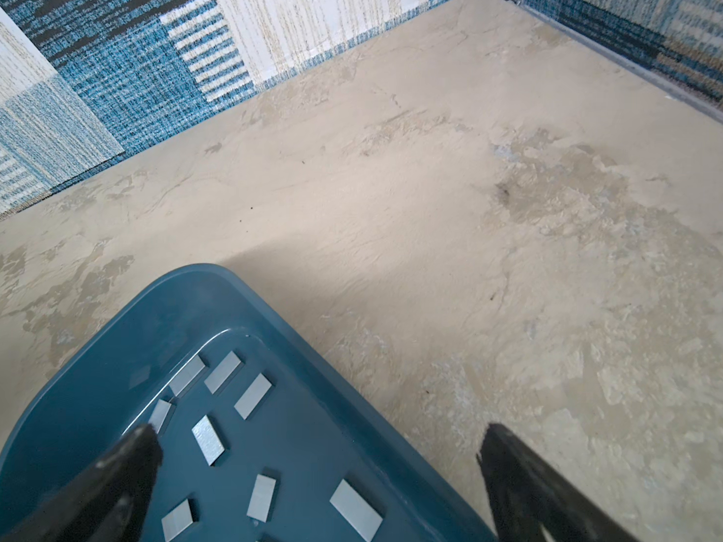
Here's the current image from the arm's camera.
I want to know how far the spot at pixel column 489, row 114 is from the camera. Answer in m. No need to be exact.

~0.31 m

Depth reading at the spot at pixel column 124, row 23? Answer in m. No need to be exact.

~0.34 m

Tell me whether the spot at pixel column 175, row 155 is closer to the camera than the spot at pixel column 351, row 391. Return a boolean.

false

